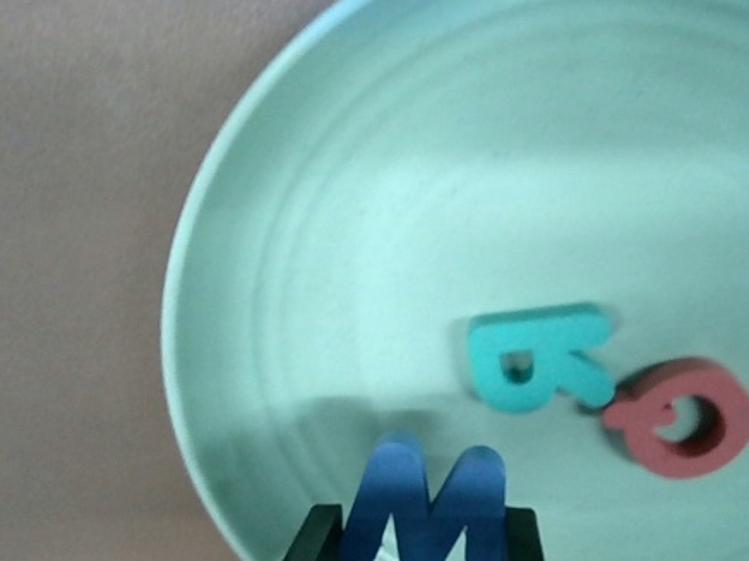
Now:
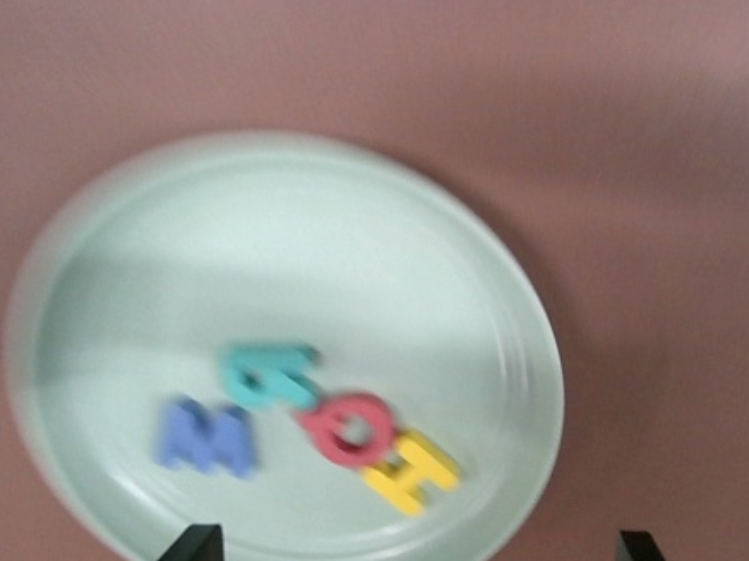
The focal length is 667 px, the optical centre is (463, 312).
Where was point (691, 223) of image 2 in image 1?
out of view
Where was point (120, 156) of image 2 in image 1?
[261, 46]
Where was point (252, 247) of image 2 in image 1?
[490, 152]
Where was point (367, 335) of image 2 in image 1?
[690, 262]
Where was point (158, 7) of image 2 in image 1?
out of view
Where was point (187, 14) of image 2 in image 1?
out of view
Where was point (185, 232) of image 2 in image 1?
[382, 148]
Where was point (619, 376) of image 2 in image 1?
out of view
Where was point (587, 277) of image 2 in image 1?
out of view
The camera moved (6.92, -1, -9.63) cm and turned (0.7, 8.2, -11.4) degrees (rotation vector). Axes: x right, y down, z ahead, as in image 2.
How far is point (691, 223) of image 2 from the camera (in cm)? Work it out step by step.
Match in image 1: out of view, so can't triangulate
Estimated depth: about 25.0 cm
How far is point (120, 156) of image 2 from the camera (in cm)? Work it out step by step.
Match in image 1: (261, 46)
Lens distortion: small
Corrected for the turn = (261, 46) rotated by (-0.7, -8.2, 11.4) degrees = (213, -3)
Shift in y = -3 - 156 = -159 px
Pixels from centre = -3 - 312 = -315 px
Depth = (focal length * move down - pixels from centre * move ahead) / shift = (667 * (-1) - (-315) * (-9.63)) / (-159) = (-667 - 3033.45) / (-159) = -3700.45 / (-159) = 23.3 cm
